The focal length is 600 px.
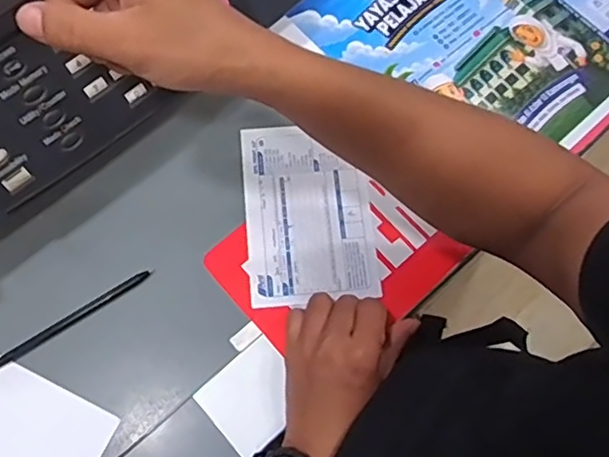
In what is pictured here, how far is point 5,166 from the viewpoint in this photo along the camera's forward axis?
413 millimetres

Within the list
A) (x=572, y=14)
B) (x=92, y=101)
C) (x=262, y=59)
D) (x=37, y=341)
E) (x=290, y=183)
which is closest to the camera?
(x=262, y=59)

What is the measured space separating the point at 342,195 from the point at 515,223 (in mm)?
165

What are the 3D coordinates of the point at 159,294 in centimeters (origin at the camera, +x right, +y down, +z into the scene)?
(-11.8, 5.4, 48.5)

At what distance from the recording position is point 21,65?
39.2 cm

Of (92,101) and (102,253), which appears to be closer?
(92,101)

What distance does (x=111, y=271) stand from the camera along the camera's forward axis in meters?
0.491

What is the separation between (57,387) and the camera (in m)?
0.460

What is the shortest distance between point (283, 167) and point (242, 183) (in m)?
0.039

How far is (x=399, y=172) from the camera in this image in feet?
1.274

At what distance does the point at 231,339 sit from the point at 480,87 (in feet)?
1.056

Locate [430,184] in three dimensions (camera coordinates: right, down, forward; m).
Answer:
(0.083, -0.028, 0.391)

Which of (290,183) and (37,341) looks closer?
(37,341)

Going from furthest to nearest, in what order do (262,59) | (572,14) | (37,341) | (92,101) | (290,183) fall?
1. (572,14)
2. (290,183)
3. (37,341)
4. (92,101)
5. (262,59)

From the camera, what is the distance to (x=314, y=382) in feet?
1.403

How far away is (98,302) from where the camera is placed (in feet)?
1.585

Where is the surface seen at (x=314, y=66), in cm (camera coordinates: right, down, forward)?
(0.5, -9.2, 34.2)

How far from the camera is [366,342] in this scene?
426 mm

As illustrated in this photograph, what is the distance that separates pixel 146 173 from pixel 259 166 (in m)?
0.099

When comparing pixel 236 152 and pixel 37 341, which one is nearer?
pixel 37 341

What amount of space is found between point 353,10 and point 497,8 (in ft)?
0.471

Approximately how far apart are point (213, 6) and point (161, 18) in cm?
3.3

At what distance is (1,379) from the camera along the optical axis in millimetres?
461
